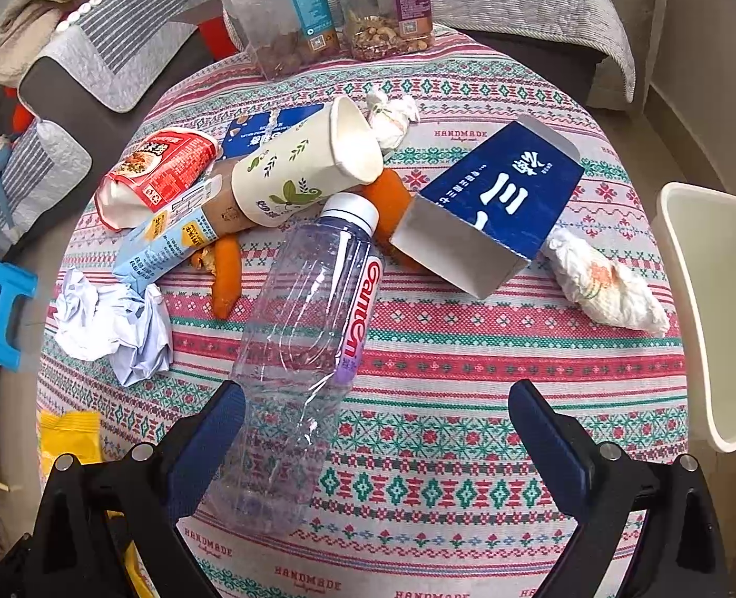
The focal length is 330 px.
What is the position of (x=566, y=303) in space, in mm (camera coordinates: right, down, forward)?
(116, 3, 165)

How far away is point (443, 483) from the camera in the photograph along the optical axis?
0.14 m

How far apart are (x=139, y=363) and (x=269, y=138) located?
193 mm

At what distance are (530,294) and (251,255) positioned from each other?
7.25 inches

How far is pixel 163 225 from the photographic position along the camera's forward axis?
19.6cm

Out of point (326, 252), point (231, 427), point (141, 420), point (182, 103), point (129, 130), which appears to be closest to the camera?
point (231, 427)

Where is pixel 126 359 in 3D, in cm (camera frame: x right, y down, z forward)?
(-16.4, 4.1, 17.2)

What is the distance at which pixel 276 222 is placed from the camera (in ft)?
0.64

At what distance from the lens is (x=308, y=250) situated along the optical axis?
160 millimetres

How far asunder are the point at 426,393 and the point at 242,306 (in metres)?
0.13

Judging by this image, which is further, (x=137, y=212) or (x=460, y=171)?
(x=137, y=212)

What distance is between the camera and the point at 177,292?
21.8cm

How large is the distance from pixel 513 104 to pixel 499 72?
4.5cm

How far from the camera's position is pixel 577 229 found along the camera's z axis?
178mm

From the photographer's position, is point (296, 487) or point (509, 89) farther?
point (509, 89)

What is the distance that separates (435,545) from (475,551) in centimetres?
2.2

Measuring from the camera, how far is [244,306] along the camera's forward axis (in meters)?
0.20

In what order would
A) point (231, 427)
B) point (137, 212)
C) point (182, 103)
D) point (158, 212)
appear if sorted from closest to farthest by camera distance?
point (231, 427), point (158, 212), point (137, 212), point (182, 103)

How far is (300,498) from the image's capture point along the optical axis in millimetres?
144

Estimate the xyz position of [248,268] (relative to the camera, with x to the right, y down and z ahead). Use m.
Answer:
(-0.083, -0.021, 0.213)

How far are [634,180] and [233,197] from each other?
2.289 feet

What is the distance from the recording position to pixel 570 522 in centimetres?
11.9

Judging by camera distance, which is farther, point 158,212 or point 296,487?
point 158,212
